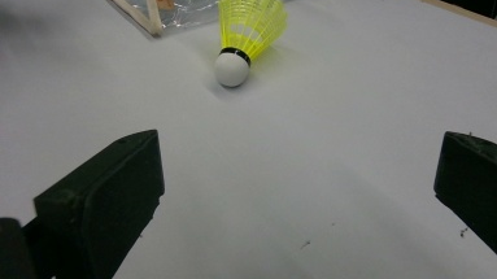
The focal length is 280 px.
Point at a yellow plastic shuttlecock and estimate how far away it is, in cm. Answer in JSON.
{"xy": [253, 14], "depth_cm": 22.6}
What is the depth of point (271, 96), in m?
0.225
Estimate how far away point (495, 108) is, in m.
0.235
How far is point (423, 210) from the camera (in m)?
0.162
